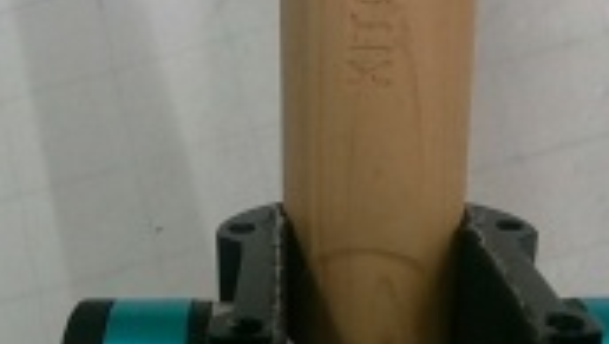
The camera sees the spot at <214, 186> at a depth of 14.8 centimeters.
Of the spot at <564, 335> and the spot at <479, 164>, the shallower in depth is the spot at <564, 335>.
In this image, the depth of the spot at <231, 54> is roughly 15.4 centimeters.
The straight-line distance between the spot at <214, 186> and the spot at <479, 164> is 5.0 centimeters.
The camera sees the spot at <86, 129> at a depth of 15.2 centimeters.
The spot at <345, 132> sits 8.3 centimeters from the camera.
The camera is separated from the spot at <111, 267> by 14.4 centimeters.
